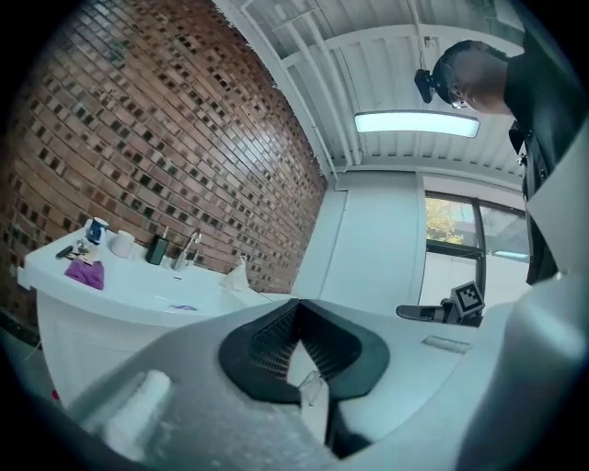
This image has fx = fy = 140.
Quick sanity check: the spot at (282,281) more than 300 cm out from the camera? no
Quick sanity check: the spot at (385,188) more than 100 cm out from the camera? yes
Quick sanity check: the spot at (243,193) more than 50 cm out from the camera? yes
